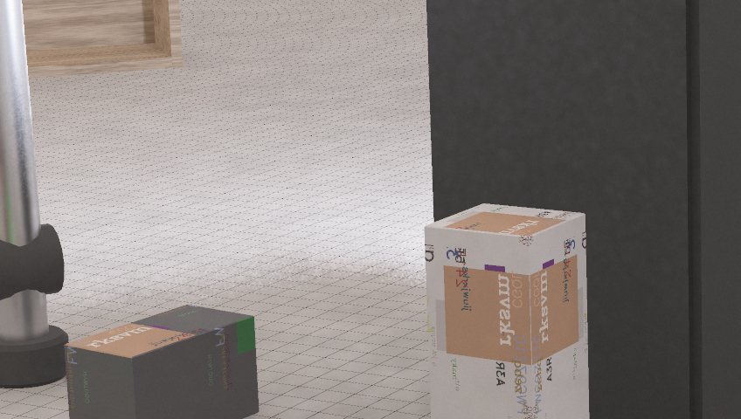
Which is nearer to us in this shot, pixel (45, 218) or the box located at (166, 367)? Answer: the box located at (166, 367)
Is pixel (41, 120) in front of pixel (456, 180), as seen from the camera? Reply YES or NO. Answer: NO
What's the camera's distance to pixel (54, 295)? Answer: 2.1 m
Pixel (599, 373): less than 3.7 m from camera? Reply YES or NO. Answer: YES
